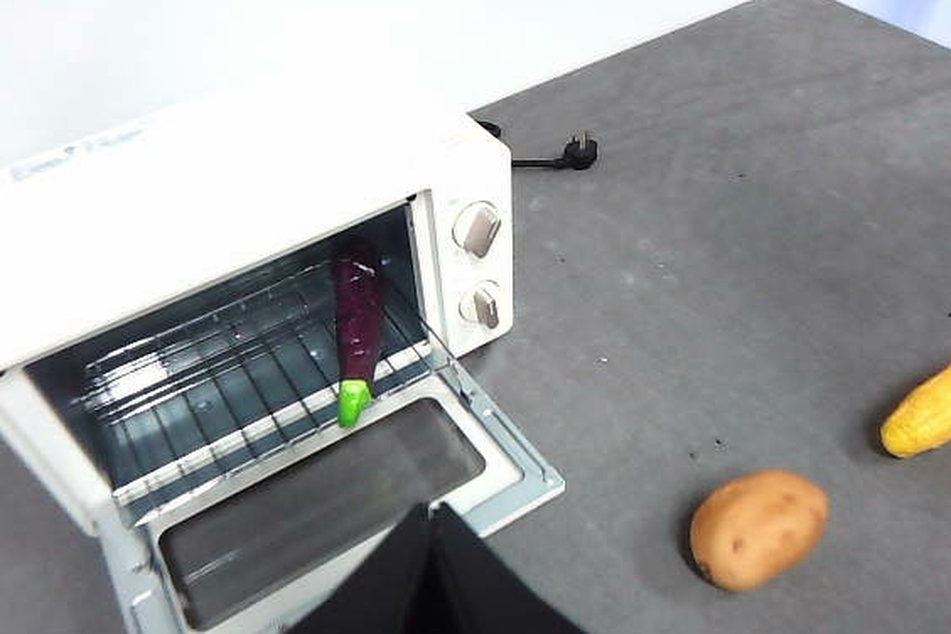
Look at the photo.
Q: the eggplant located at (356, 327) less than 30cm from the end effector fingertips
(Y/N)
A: N
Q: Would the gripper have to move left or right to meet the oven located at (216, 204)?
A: Left
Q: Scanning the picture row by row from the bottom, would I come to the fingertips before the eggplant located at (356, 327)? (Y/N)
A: Y
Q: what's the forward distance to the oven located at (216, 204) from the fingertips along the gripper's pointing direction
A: 0.386m
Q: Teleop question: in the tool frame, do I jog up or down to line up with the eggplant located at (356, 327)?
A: Down
